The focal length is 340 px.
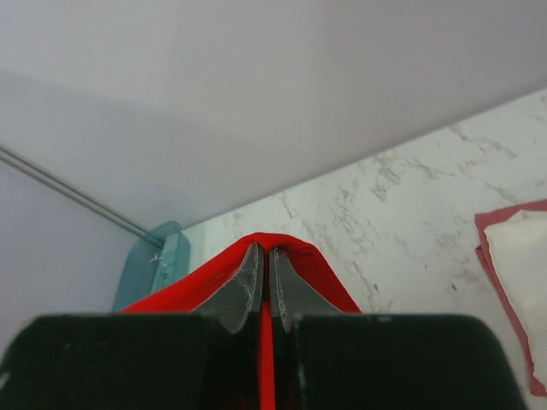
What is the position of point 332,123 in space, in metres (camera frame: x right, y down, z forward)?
(0.130, -0.178, 0.721)

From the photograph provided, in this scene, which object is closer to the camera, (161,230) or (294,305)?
(294,305)

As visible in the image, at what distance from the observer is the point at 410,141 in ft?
2.41

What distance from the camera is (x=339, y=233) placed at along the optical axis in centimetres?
71.6

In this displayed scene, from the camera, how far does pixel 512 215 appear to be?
457 mm

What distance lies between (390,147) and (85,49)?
2.140 ft

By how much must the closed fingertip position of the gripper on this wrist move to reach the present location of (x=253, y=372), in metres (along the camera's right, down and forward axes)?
(-0.001, 0.009, -0.090)

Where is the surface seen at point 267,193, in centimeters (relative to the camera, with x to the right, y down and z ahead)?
(-1.4, -3.4, 92.7)

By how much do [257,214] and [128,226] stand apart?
1.492 ft

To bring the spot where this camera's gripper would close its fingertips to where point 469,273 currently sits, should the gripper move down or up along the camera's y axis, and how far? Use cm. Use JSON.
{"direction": "down", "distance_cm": 8.7}

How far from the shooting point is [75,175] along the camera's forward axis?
0.91 metres

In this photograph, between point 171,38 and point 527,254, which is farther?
point 171,38

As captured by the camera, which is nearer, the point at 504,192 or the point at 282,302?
the point at 282,302

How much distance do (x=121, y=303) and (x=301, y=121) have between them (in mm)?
733

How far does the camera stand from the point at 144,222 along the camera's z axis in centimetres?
108.0

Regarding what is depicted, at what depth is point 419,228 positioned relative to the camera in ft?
2.02

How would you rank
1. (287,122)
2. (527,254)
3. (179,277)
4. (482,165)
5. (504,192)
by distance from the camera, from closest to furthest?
(527,254), (504,192), (482,165), (287,122), (179,277)

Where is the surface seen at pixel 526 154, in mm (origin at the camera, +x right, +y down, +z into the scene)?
(439, -89, 570)

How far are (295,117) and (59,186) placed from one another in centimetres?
68.7

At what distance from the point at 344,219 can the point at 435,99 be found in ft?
0.99

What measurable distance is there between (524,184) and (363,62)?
0.34 meters

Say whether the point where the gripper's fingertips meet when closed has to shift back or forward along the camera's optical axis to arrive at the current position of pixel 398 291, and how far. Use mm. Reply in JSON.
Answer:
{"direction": "forward", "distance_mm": 428}

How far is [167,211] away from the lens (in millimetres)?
1024

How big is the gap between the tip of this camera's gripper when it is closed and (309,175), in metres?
0.72

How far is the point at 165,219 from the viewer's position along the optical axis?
1.06m

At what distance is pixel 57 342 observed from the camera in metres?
0.03

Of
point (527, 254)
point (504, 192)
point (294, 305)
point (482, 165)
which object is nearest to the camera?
point (294, 305)
